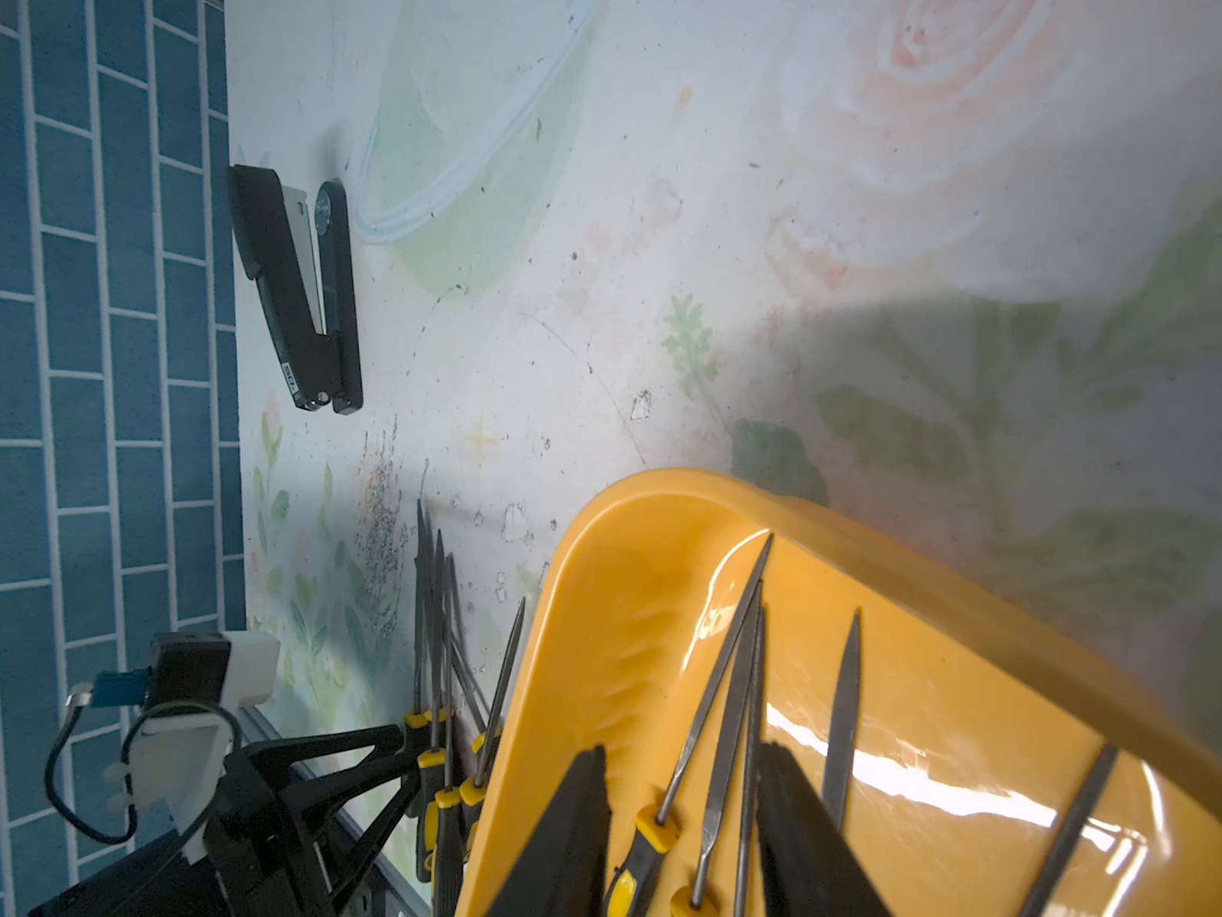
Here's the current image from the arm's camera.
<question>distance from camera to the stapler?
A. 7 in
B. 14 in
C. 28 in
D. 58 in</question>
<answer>B</answer>
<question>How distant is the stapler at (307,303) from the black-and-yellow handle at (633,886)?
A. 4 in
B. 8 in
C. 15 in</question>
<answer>C</answer>
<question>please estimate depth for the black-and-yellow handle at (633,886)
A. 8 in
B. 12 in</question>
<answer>A</answer>
